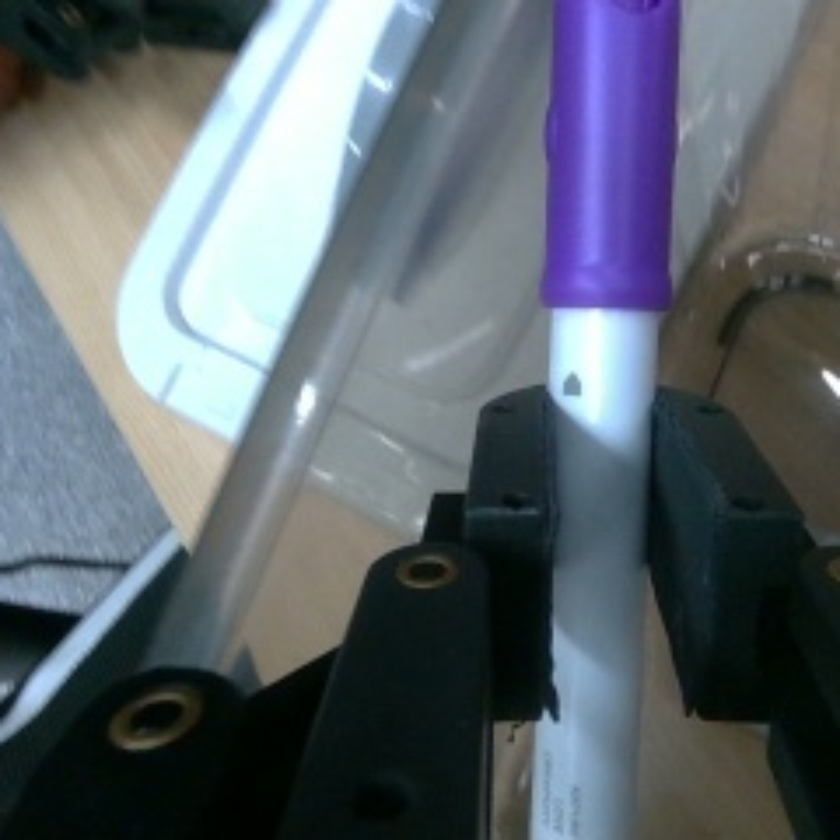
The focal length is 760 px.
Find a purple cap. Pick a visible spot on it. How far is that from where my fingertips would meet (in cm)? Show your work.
Where the fingertips would meet: pixel (584, 463), depth ≈ 11.2 cm
Purple cap: pixel (614, 71), depth ≈ 9.6 cm
Forward = object depth - fingertip depth = 9.6 - 11.2 = -1.6 cm
Right of the fingertips ≈ 0.3 cm
Down from the fingertips ≈ -5.1 cm
Total distance = √(forward² + right² + down²) = √((-1.6)² + 0.3² + (-5.1)²) = 5.4 cm
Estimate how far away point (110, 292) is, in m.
0.26
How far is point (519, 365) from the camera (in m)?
0.21
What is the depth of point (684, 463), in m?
0.09
